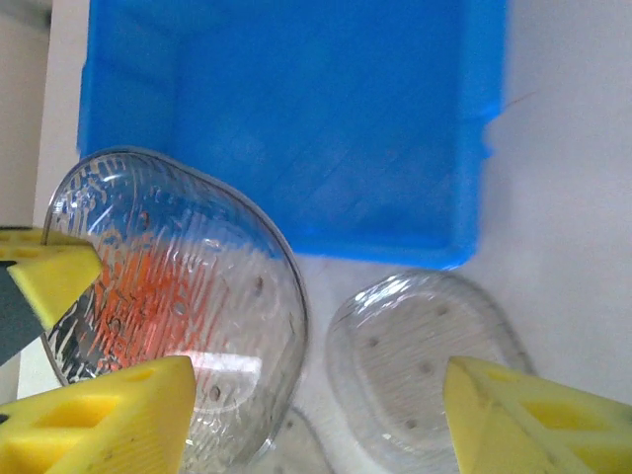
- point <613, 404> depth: 6.8 cm.
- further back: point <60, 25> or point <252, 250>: Point <60, 25>.
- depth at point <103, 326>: 21.0 cm.
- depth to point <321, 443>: 33.4 cm.
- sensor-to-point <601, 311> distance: 23.6 cm.
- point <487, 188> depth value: 27.2 cm.
